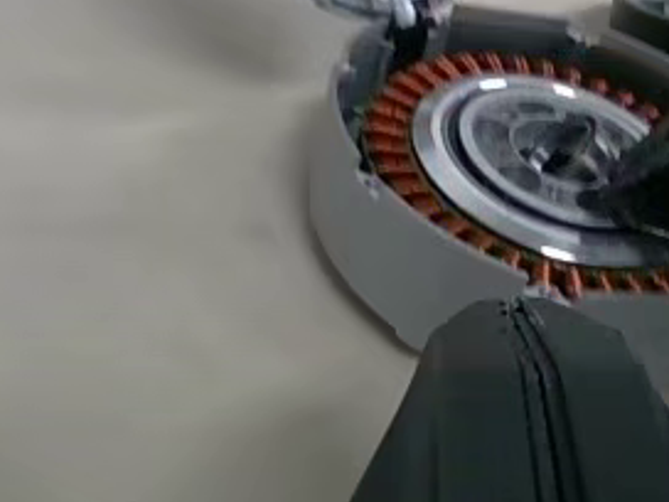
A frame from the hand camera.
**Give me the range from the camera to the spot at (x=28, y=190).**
~18.1cm.

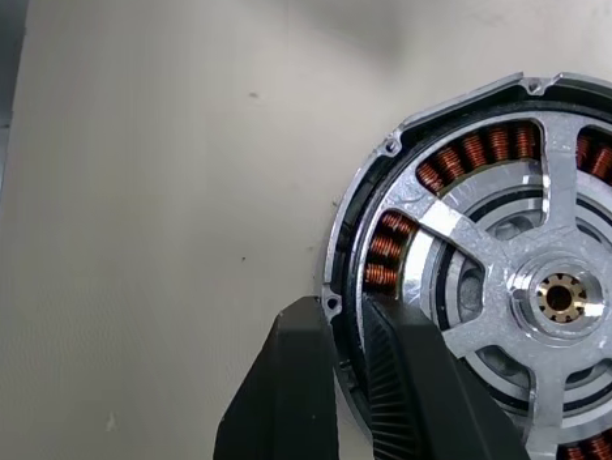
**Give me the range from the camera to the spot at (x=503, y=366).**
~10.5cm.

